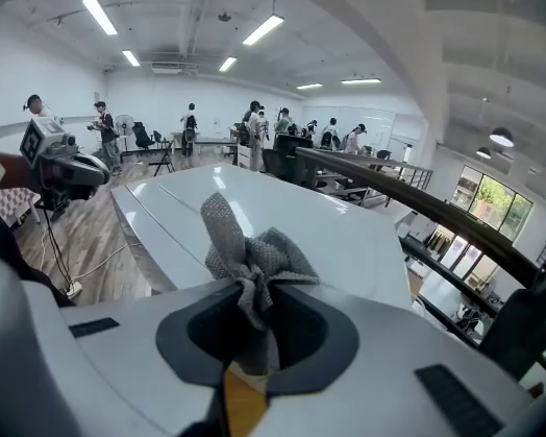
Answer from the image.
Find any cloth. Give the pixel, then the depth in m. (244, 253), 0.10 metres
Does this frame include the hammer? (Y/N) N
Compare the depth of the spot at (347, 70) and the spot at (315, 79); which is closer to the camera? the spot at (347, 70)
what is distance of the spot at (296, 234) to the camera
Use m. 0.20 metres
